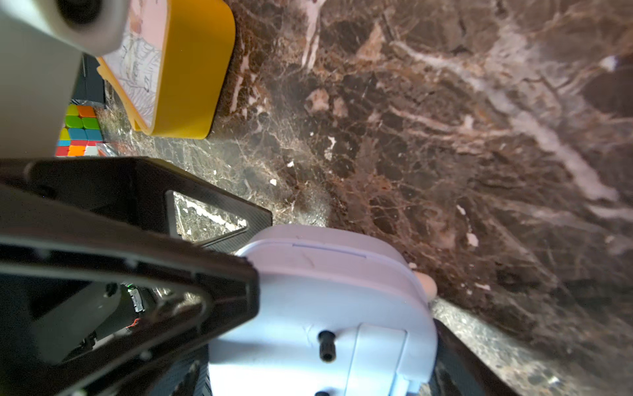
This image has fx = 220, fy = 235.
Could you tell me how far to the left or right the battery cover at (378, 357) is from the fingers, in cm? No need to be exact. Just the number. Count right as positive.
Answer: 2
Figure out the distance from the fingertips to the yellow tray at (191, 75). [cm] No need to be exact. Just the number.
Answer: 16
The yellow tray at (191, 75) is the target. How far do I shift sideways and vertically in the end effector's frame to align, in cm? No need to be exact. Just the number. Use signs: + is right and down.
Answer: -8, -9
